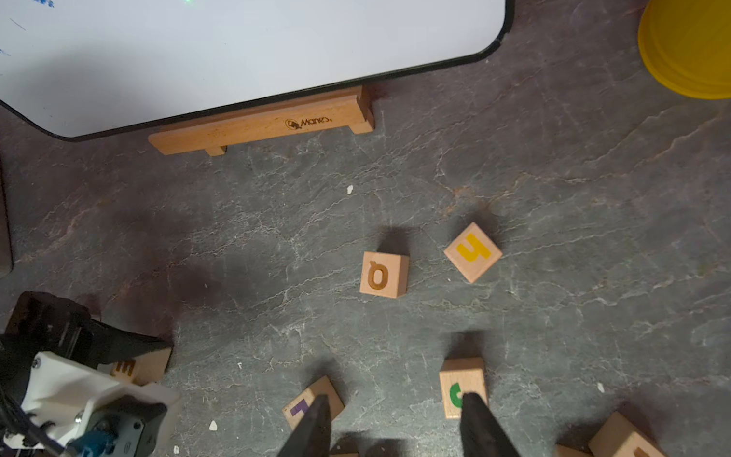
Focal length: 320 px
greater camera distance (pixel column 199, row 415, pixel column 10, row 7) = pixel column 199, row 415
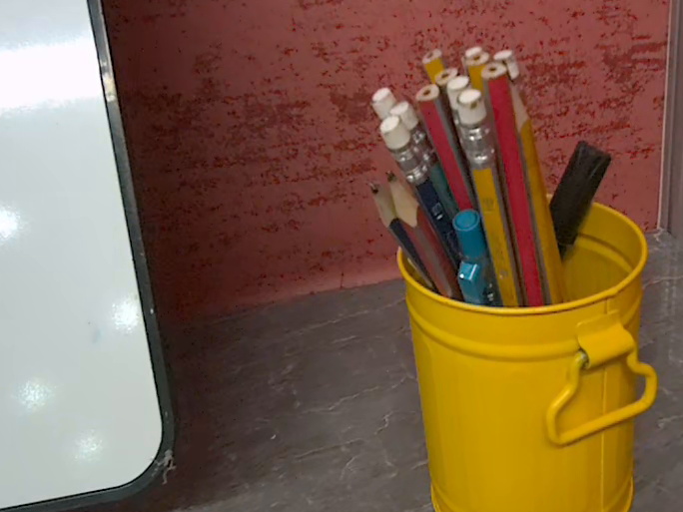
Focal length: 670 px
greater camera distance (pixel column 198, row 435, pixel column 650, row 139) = pixel column 650, row 139
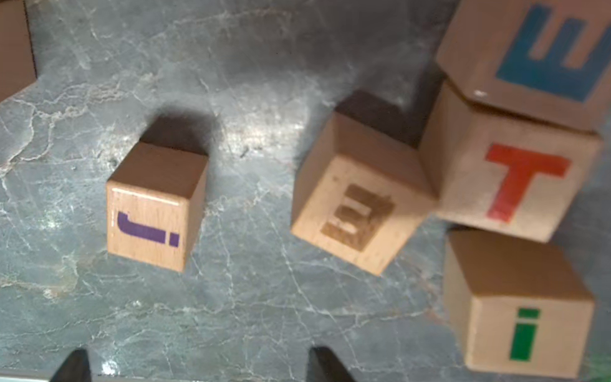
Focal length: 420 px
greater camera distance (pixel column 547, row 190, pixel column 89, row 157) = pixel column 89, row 157
